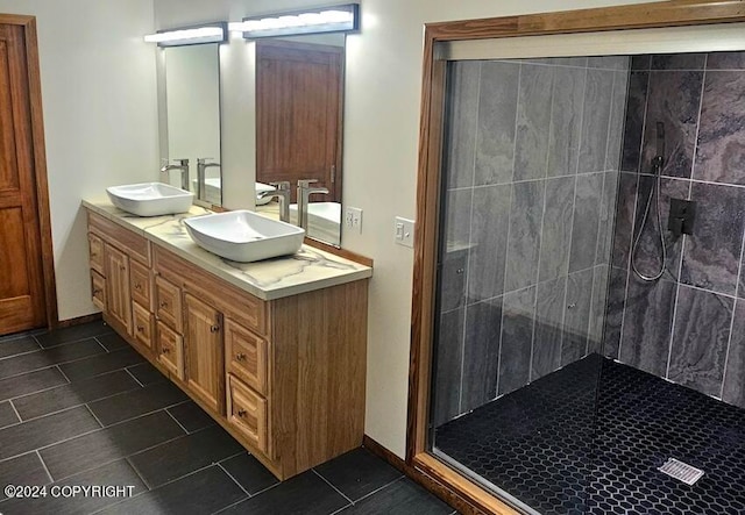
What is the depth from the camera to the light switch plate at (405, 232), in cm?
263.1
